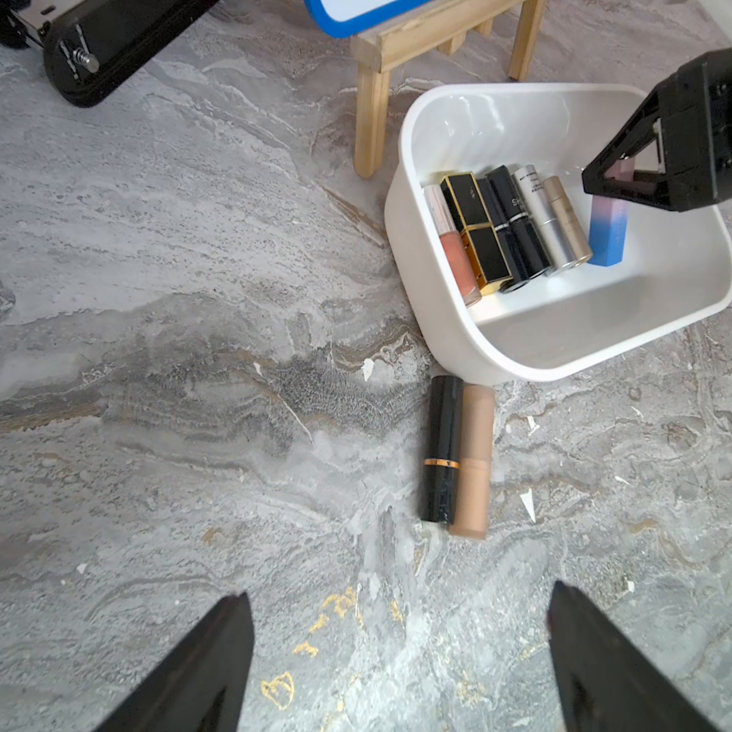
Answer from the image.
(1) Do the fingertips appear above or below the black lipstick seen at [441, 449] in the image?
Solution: The fingertips appear below the black lipstick seen at [441, 449] in the image.
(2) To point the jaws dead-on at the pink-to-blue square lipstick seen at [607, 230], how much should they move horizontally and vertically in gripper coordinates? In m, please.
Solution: It's 0.147 m right and 0.042 m up in the gripper's frame.
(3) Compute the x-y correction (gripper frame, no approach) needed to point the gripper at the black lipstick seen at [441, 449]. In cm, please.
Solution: To line the gripper up with the black lipstick seen at [441, 449] in its own frame, it should move 2.3 cm right and 4.9 cm down.
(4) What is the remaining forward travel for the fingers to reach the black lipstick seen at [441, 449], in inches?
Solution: Close to 4.8 in.
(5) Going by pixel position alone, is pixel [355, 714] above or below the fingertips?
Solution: In the shot, pixel [355, 714] is below the fingertips.
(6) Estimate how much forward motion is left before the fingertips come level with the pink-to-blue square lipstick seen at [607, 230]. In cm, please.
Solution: Around 23.9 cm forward.
